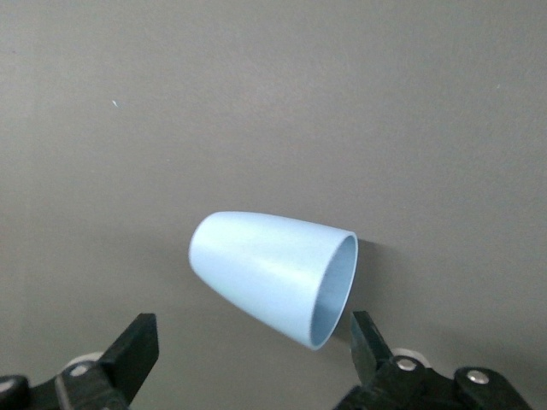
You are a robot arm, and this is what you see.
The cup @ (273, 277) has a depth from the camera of 191 millimetres.
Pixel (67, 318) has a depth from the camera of 383 millimetres.
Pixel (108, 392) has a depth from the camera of 90 millimetres.
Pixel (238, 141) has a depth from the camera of 283 millimetres.
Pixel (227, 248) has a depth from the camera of 214 millimetres.
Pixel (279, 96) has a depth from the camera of 266 millimetres.
